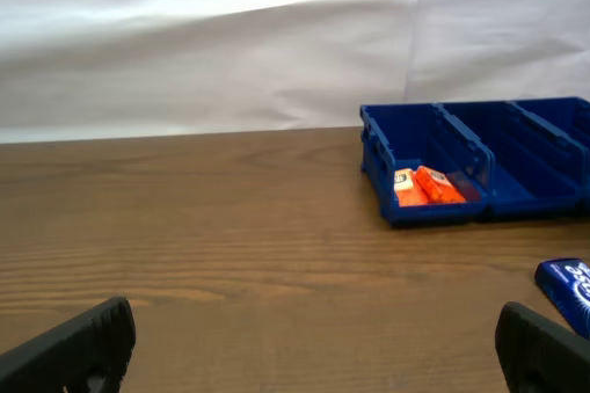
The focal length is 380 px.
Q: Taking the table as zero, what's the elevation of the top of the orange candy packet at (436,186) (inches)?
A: about 1.9 inches
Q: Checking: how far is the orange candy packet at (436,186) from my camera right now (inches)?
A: about 15.3 inches
